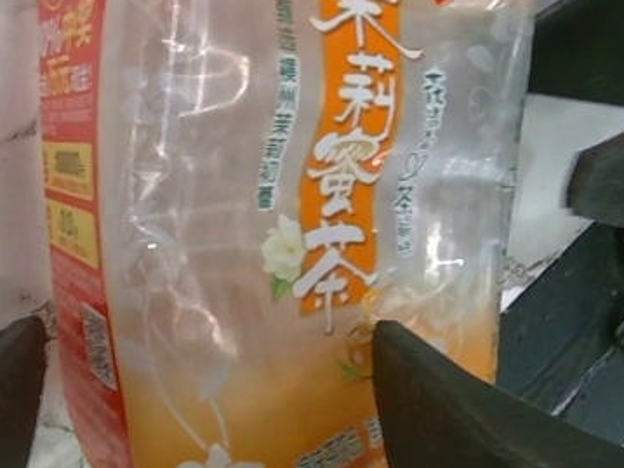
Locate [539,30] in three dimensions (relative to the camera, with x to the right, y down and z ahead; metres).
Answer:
(0.068, -0.061, 0.215)

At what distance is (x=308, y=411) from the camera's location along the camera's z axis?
0.139 meters

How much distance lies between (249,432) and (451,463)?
4.8cm

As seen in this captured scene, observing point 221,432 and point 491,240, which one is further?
point 491,240

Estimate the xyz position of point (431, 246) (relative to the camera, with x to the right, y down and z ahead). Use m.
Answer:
(0.026, 0.003, 0.155)

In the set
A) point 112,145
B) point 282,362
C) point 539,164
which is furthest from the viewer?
point 539,164

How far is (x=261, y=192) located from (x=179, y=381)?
38 millimetres

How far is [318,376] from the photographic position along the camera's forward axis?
0.457 feet

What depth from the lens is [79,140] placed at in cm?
11.7

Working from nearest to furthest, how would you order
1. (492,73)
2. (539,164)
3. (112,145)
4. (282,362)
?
(112,145), (282,362), (492,73), (539,164)

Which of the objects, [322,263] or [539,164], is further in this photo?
[539,164]

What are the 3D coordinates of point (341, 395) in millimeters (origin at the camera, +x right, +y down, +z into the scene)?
(6, 34, 144)

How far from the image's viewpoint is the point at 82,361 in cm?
12.9

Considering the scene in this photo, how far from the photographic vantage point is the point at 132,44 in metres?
0.111

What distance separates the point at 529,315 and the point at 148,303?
0.689 feet

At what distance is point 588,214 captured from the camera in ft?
0.449

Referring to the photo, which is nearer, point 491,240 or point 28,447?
point 28,447

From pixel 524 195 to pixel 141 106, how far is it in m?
0.195

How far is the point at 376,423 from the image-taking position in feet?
0.495

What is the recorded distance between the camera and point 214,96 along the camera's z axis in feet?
0.390

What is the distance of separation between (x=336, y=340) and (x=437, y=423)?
1.65 inches

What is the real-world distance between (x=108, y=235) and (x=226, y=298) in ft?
0.080

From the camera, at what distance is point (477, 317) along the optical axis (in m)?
0.169
